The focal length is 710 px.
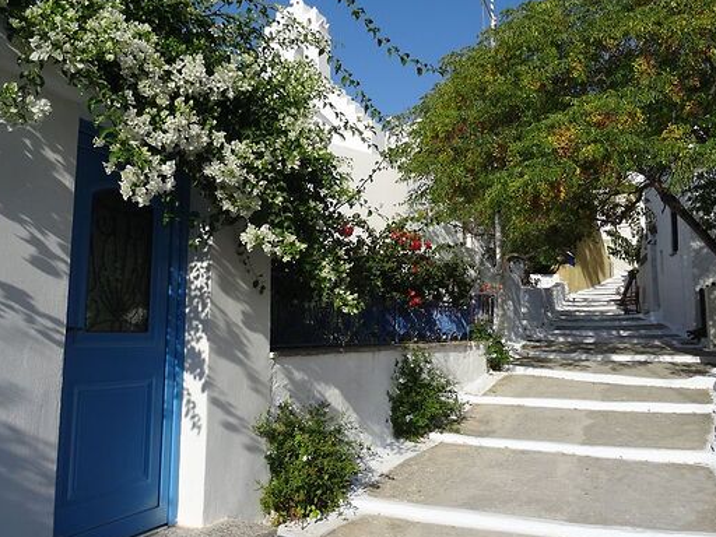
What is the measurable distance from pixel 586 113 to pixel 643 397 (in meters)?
3.78

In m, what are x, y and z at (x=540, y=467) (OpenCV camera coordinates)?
(1.69, 1.84, 6.52)

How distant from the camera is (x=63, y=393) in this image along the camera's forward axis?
3787 millimetres

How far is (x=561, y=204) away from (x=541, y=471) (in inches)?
205

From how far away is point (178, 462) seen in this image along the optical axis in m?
4.46

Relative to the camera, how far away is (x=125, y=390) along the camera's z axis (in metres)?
4.15

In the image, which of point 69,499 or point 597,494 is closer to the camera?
point 69,499

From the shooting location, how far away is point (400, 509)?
5.41m

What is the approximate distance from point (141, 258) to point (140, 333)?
0.47 m

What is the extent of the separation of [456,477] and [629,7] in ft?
23.3

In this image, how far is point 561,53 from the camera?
10067mm

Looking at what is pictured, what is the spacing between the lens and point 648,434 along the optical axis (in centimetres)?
752

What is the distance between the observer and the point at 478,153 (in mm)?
10135

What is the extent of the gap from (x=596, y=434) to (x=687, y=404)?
177 centimetres

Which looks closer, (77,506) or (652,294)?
(77,506)

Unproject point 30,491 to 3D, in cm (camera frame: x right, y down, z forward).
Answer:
(-150, 102, 332)

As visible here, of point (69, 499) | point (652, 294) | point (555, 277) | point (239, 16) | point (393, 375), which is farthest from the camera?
point (555, 277)

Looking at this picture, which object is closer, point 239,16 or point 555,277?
point 239,16

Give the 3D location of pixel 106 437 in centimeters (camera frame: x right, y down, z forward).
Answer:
(-140, 94, 403)

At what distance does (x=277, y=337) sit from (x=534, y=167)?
4.68 m

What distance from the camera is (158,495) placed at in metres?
4.36

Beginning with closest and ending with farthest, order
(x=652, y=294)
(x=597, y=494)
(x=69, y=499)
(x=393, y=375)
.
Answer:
(x=69, y=499) < (x=597, y=494) < (x=393, y=375) < (x=652, y=294)

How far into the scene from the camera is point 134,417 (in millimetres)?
4212
